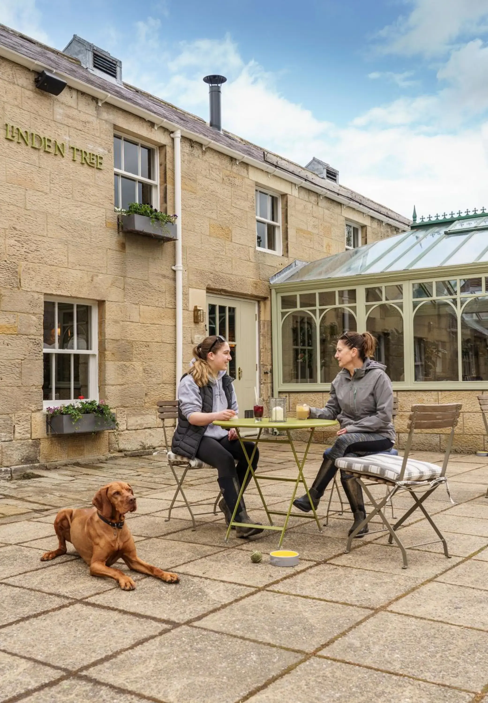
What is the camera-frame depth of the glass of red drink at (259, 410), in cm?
471.3
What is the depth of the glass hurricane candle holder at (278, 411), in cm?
460.5
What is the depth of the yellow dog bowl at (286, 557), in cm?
379.1
